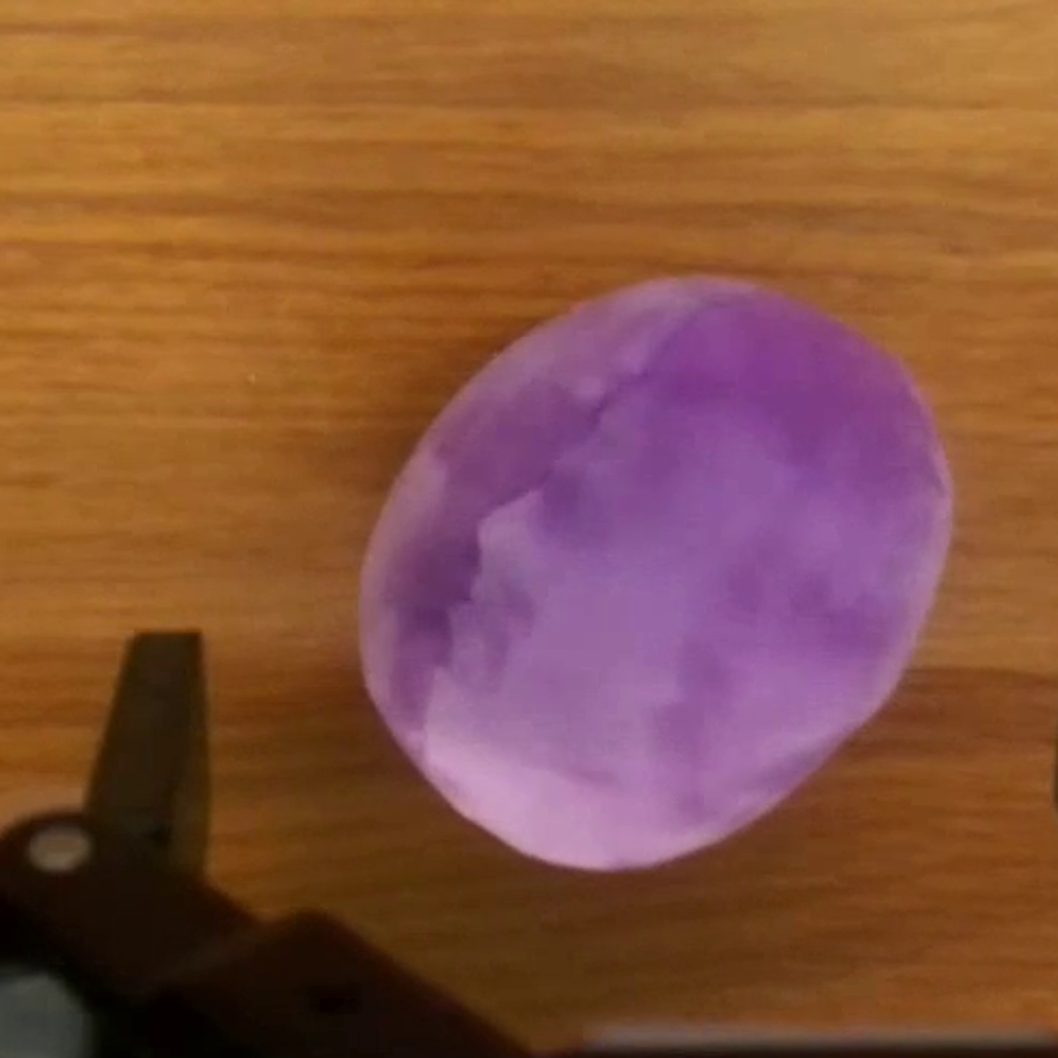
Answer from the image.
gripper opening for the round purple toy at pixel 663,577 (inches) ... 2.8
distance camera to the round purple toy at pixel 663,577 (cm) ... 17.1
